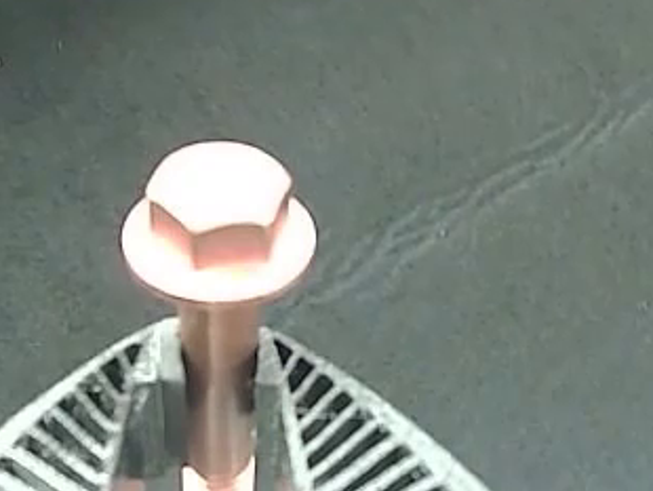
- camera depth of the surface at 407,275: 16 inches
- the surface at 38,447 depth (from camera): 4 inches
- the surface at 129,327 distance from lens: 14 inches
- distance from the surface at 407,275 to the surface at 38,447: 12 inches
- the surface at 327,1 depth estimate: 20 inches
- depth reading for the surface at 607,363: 16 inches
